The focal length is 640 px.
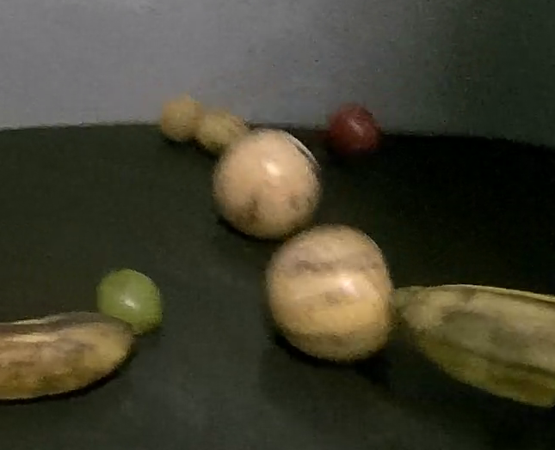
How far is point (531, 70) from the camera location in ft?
1.24

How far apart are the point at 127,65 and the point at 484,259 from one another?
0.23 metres

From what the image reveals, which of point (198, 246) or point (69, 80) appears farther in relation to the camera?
point (69, 80)

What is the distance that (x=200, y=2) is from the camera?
35.1cm

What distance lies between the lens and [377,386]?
0.25m

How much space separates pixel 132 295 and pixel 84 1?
192 millimetres

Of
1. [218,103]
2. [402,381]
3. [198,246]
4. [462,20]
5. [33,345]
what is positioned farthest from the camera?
[218,103]

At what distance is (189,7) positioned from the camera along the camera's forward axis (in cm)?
35.3

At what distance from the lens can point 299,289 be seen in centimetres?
23.2

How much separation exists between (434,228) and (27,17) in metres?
0.26

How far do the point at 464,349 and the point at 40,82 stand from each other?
309mm

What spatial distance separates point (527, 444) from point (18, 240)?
261mm

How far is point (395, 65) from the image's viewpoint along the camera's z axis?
0.38 m

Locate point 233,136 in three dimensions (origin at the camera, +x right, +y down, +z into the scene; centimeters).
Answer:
(-2.4, -5.0, 35.4)

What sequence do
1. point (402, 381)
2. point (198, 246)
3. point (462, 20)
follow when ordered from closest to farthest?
point (402, 381) → point (198, 246) → point (462, 20)

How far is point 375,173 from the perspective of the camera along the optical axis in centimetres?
36.6

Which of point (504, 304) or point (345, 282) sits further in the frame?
point (345, 282)

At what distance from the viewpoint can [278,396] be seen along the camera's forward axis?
0.809ft

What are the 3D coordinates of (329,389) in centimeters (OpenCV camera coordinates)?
(2.1, 6.6, 25.0)

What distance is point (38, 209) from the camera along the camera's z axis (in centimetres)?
33.1

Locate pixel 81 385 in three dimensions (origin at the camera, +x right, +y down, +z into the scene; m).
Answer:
(-0.076, 0.060, 0.231)

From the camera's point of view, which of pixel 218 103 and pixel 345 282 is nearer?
pixel 345 282

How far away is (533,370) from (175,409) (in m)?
0.14
